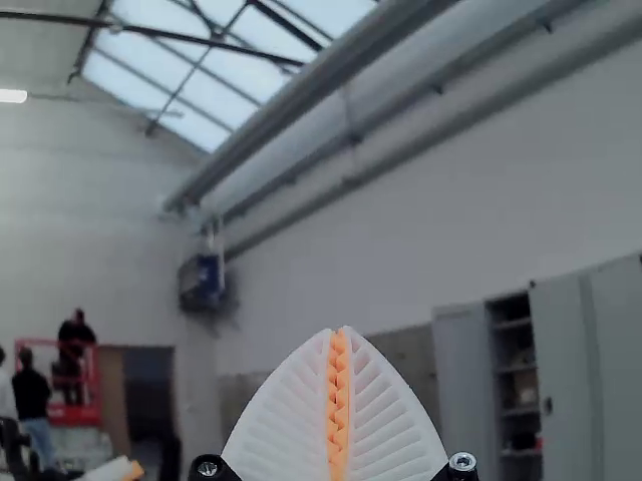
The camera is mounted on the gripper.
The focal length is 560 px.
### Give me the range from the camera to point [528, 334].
Roughly 432 centimetres

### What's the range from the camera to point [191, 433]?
Roughly 725 centimetres

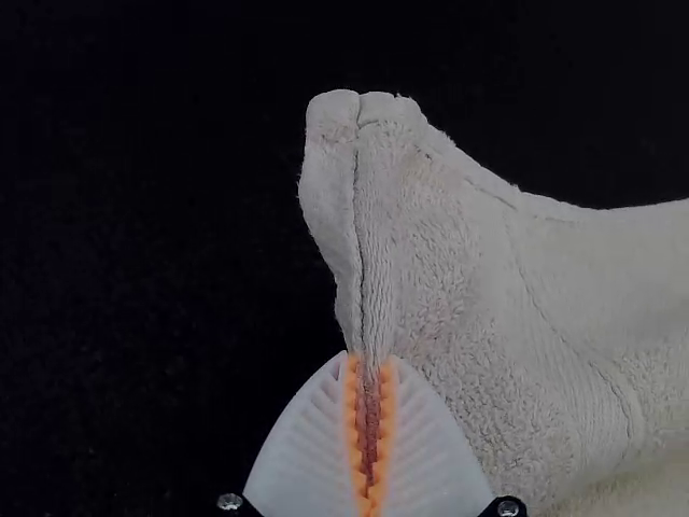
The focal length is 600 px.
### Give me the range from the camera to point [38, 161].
Roughly 20 centimetres

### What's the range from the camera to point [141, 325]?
Roughly 18 centimetres

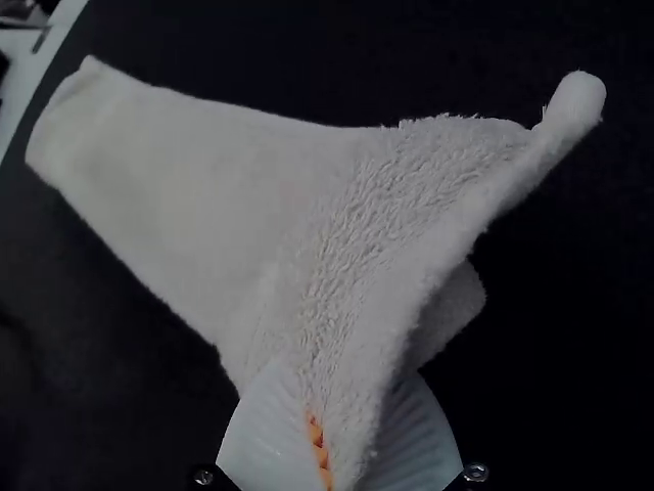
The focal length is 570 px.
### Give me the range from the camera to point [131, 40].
Roughly 41 centimetres

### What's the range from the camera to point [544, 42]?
Roughly 20 centimetres

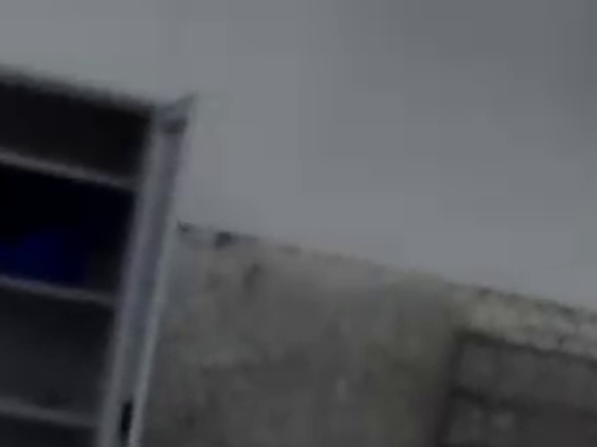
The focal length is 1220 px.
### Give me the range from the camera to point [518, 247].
Roughly 457 centimetres

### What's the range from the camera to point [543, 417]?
Roughly 460 centimetres

